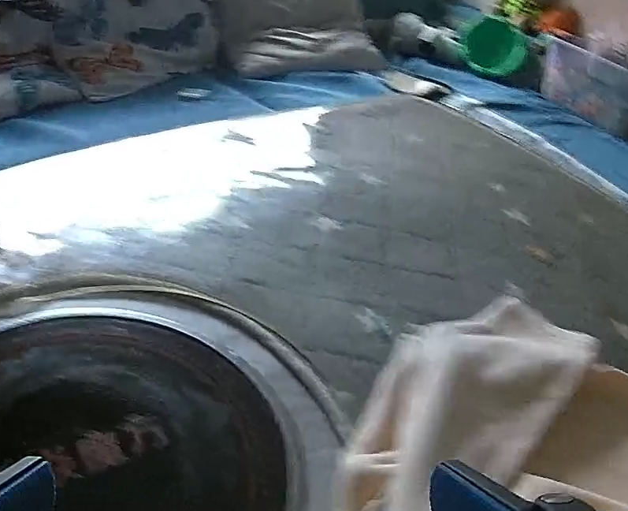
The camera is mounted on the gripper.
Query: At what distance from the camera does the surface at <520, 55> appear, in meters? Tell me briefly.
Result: Maybe 2.00 m.
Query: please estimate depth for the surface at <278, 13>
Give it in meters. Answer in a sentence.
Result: I'd say 1.90 m.
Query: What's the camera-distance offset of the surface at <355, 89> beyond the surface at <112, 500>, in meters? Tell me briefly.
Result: Roughly 1.54 m farther from the camera.
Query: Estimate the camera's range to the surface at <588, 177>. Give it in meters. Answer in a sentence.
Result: I'd estimate 1.47 m.
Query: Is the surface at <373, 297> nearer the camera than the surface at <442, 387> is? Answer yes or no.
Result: no
